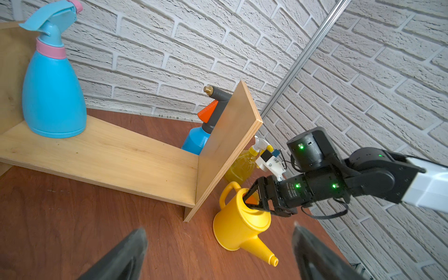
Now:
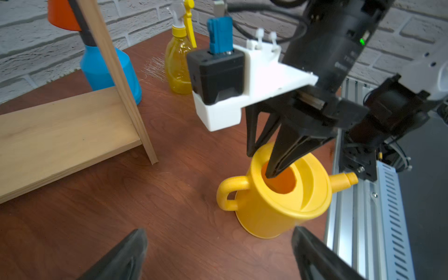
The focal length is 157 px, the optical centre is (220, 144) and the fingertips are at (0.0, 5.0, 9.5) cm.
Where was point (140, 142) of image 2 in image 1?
[192, 206]
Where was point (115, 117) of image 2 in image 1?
[188, 178]
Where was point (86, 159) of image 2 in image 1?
[161, 196]
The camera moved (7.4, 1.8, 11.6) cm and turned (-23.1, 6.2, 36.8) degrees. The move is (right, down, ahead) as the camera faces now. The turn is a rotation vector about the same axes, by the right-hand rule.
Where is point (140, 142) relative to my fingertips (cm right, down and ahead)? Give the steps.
Same point in image 1: (192, 206)
Lens distortion: small
With the camera's turn undone = (192, 206) rotated by (23.1, -6.2, -36.8) degrees = (199, 153)
Disparity in x = 199 - 140 = 59 px
Pixels from centre = 199 - 220 = -21 px
Depth = (focal length · move right - pixels from centre · move ahead) / disparity = (157 · 7.4 - (-21) · 11.6) / 59 = (1161.8 - (-243.6)) / 59 = 1405.4 / 59 = 23.8 cm
Right of the camera = (x - centre x) · depth / focal length = (140 - 220) · 23.8 / 157 = -12.1 cm
Down from the camera = (y - centre y) · depth / focal length = (142 - 144) · 23.8 / 157 = -0.3 cm
Offset = (right, down, depth) - fingertips = (-12.1, -0.3, 23.8) - (0.0, 5.0, 9.5) = (-12.1, -5.3, 14.3) cm
Between the fingers? no
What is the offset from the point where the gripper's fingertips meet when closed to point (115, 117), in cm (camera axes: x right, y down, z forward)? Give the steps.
Same point in image 1: (188, 178)
Lens distortion: small
With the camera's turn undone = (188, 178) rotated by (23.1, -6.2, -36.8) degrees = (179, 136)
Disparity in x = 179 - 115 = 64 px
Pixels from centre = 179 - 220 = -41 px
Depth = (focal length · move right - pixels from centre · move ahead) / disparity = (157 · 7.4 - (-41) · 11.6) / 64 = (1161.8 - (-475.6)) / 64 = 1637.4 / 64 = 25.6 cm
Right of the camera ≈ -17.1 cm
Down from the camera ≈ -4.2 cm
Offset = (right, down, depth) - fingertips = (-17.1, -4.2, 25.6) - (0.0, 5.0, 9.5) = (-17.1, -9.2, 16.1) cm
Between the fingers? no
